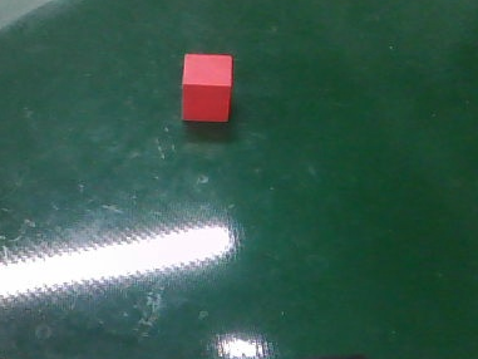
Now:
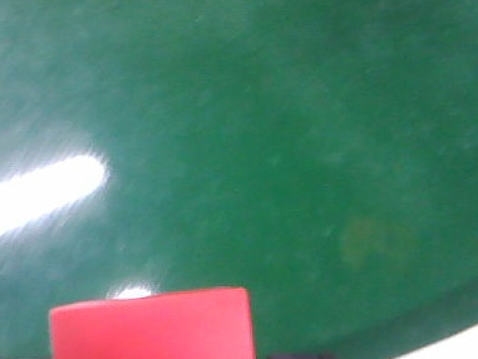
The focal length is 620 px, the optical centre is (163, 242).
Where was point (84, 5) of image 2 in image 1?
[278, 26]
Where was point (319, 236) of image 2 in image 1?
out of view
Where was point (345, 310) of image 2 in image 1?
out of view
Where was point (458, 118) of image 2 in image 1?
out of view
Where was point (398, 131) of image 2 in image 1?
out of view
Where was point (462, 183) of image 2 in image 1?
out of view
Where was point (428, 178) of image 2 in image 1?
out of view
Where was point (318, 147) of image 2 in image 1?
out of view
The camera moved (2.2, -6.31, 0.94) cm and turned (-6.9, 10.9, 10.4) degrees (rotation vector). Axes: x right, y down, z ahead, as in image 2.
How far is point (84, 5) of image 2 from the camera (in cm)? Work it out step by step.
Same point in image 1: (278, 26)
Lens distortion: small
With the camera's turn undone = (278, 26) rotated by (6.9, -10.9, -10.4) degrees = (113, -66)
Disparity in y = -66 - 5 = -71 px
Pixels from centre = -66 - 242 = -308 px
Depth = (focal length * move down - pixels from centre * move ahead) / disparity = (620 * (-6.31) - (-308) * 0.94) / (-71) = (-3912.2 - (-289.52)) / (-71) = -3622.68 / (-71) = 51.0 cm
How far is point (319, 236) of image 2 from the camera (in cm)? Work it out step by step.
Same point in image 1: out of view, so can't triangulate
Depth ~ 40.8 cm
